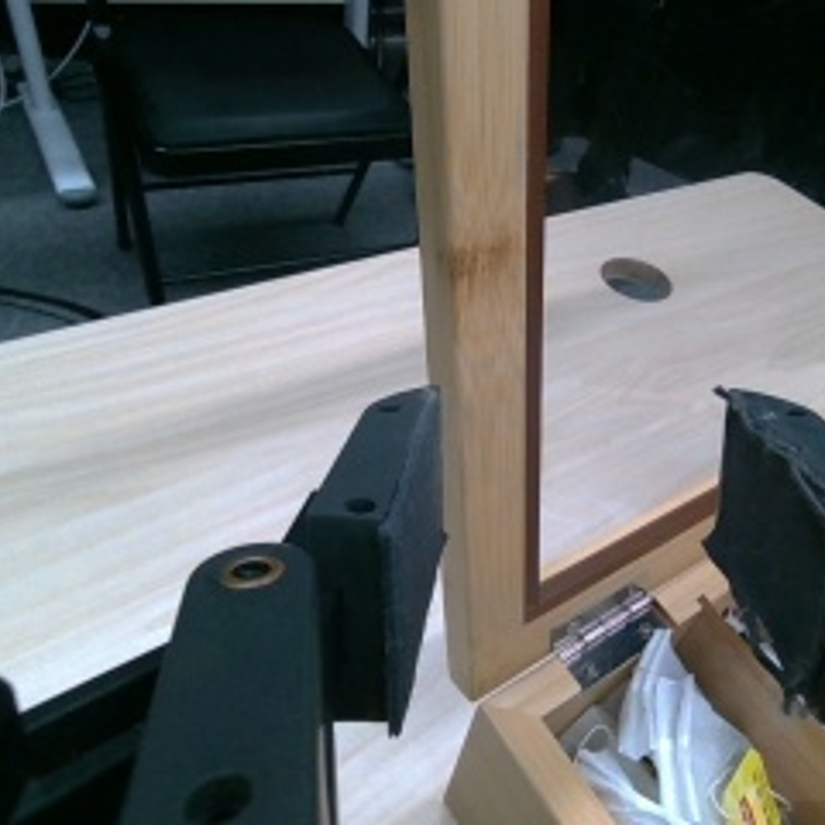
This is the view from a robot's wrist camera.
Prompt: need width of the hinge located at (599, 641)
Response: 0.017m

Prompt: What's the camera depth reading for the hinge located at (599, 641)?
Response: 0.217m

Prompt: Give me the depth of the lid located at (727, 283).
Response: 0.211m

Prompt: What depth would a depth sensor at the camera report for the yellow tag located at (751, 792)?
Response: 0.205m

